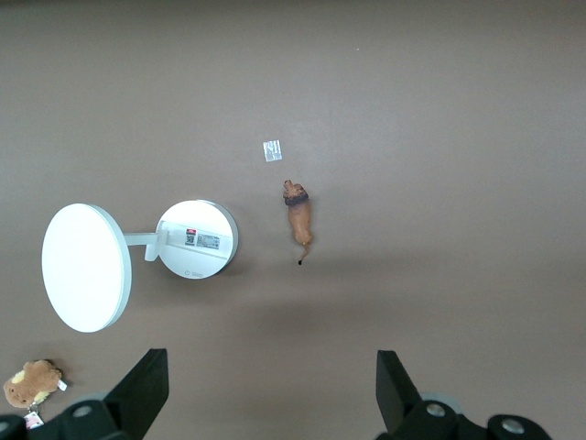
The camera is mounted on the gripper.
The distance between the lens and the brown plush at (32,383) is twenty-two inches.
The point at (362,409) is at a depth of twenty-three inches.
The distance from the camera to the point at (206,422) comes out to twenty-three inches.
